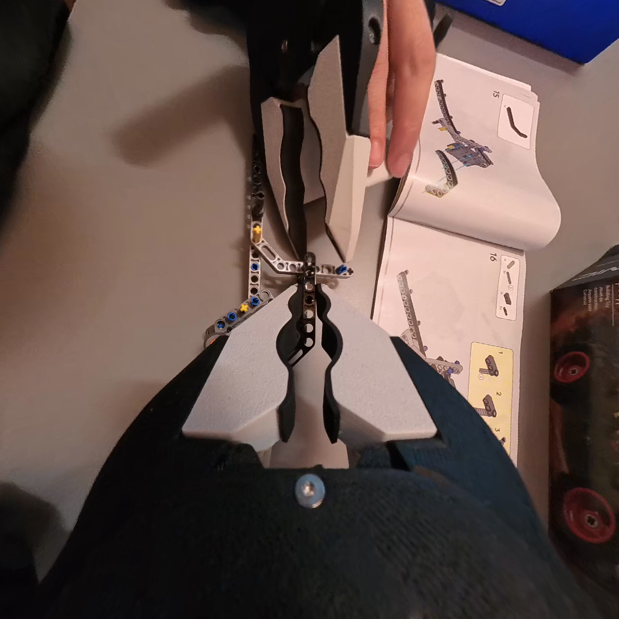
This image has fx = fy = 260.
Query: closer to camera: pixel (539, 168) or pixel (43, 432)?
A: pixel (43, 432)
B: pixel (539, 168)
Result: A: pixel (43, 432)
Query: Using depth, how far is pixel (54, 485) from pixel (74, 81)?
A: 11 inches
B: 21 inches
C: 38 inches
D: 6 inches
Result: A: 11 inches
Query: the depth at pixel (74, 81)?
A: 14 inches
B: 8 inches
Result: B: 8 inches
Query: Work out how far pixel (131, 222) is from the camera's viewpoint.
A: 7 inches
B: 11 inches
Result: A: 7 inches
